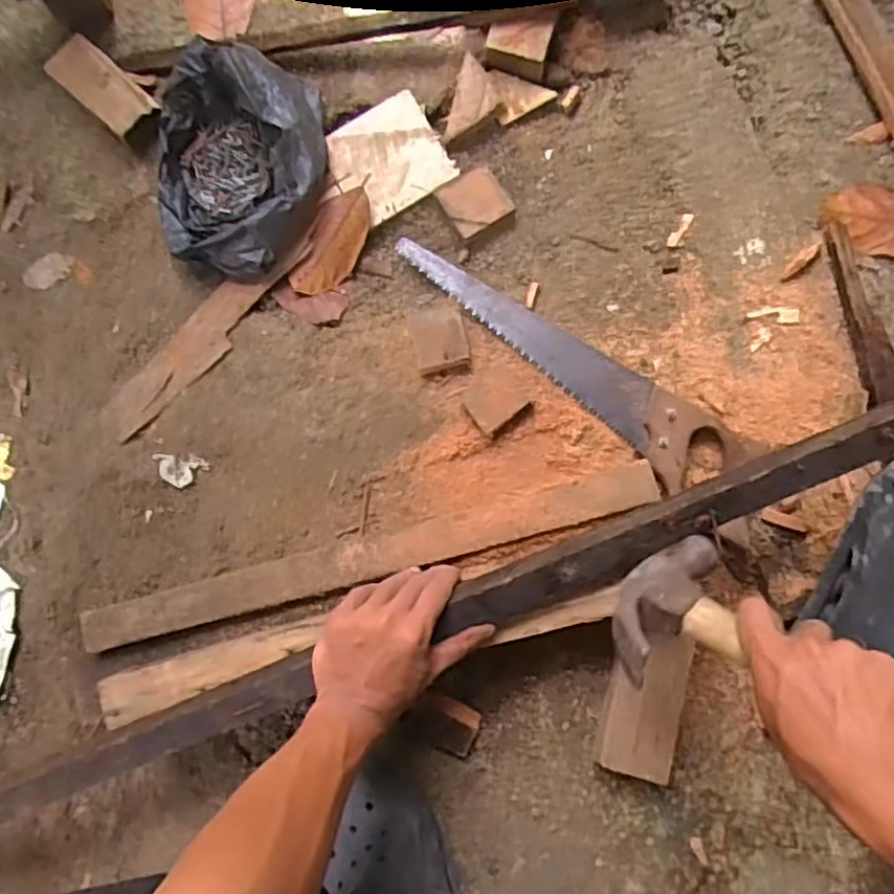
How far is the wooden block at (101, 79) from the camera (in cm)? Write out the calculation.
Endpoints: (60, 47), (140, 119)
True span ≈ 11.2 cm
Span in pixels = √((140 − 60)² + (119 − 47)²) = 108 px
Focal length ≈ 700 px
Distance = focal length × true span / span in pixels = 700 × 11.2 / 108 = 72.6 cm
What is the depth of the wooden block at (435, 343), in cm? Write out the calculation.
Endpoints: (430, 306), (447, 372)
True span ≈ 6.6 cm
Span in pixels = √((447 − 430)² + (372 − 306)²) = 68 px
Distance = focal length × true span / span in pixels = 700 × 6.6 / 68 = 67.9 cm
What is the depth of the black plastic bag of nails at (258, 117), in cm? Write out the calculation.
Endpoints: (243, 42), (243, 280)
True span ≈ 23.5 cm
Span in pixels = 280 − 42 = 238 px
Distance = focal length × true span / span in pixels = 700 × 23.5 / 238 = 69.1 cm
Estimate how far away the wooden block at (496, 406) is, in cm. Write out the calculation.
Endpoints: (470, 418), (518, 378)
True span ≈ 5.9 cm
Span in pixels = √((518 − 470)² + (418 − 378)²) = 62 px
Distance = focal length × true span / span in pixels = 700 × 5.9 / 62 = 66.6 cm
